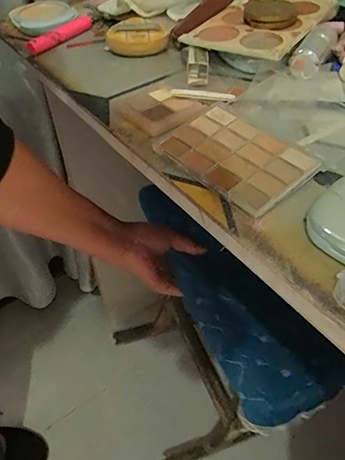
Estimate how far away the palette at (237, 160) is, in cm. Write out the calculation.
Edges: (155, 144), (320, 167)
Physical size ≈ 12.5 cm
Apparent size = √((320 − 155)² + (167 − 144)²) = 167 px
Focal length ≈ 430 px
Depth = focal length × physical size / apparent size = 430 × 12.5 / 167 = 32.2 cm
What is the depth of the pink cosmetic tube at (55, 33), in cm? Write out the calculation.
Edges: (27, 50), (92, 19)
Physical size ≈ 8.1 cm
Apparent size = √((92 − 27)² + (50 − 19)²) = 72 px
Depth = focal length × physical size / apparent size = 430 × 8.1 / 72 = 48.4 cm
